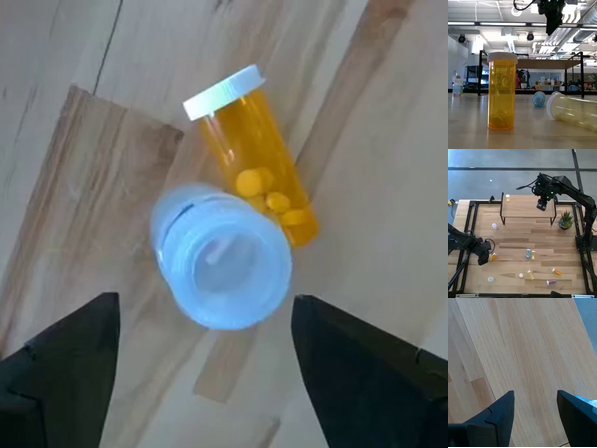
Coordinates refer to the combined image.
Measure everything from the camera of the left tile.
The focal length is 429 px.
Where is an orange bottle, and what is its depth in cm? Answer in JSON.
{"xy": [258, 157], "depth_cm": 14.5}
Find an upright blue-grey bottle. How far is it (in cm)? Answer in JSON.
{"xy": [221, 257], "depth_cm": 11.0}
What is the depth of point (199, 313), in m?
0.11
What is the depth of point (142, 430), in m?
0.18
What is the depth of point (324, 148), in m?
0.16
